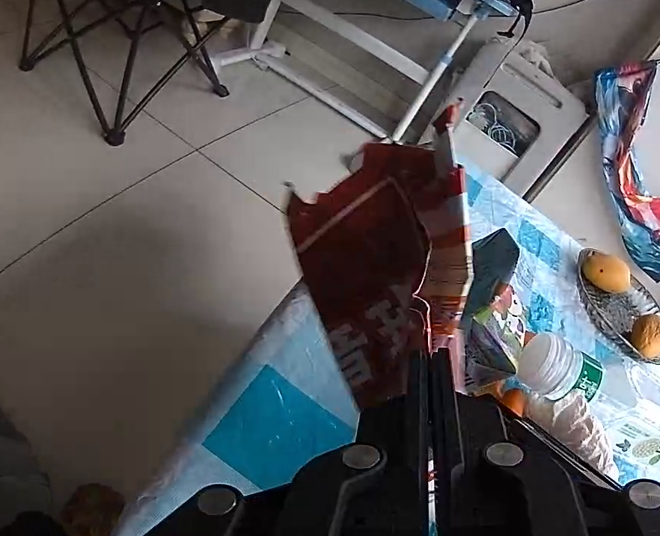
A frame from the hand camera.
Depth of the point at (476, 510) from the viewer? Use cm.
6.7
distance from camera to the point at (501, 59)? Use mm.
1082
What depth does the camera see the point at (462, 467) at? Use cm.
7.7
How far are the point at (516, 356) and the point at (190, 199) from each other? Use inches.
31.5
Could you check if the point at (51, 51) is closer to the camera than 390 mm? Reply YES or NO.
NO.
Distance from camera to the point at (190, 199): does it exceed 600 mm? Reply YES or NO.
YES.
